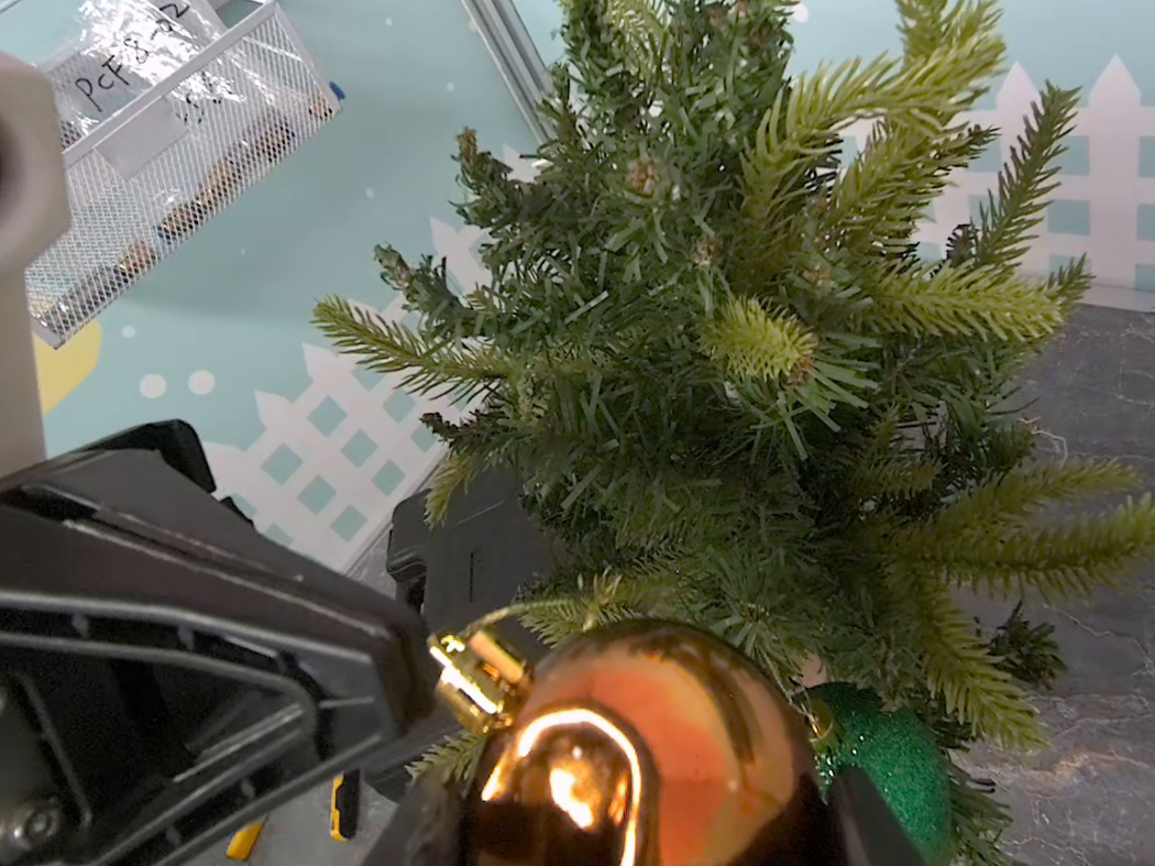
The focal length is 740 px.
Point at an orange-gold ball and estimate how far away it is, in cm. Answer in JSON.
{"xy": [641, 823], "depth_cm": 7.4}
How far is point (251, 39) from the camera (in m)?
0.507
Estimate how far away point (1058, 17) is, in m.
0.472
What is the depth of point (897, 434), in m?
0.280
